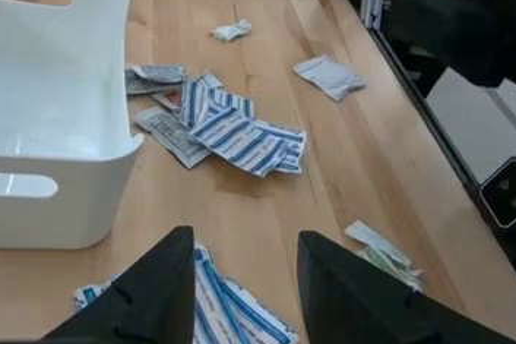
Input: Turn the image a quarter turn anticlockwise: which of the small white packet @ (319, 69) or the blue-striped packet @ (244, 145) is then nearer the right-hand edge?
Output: the blue-striped packet
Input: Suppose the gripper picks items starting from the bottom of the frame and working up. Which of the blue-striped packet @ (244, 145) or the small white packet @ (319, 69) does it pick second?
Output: the small white packet
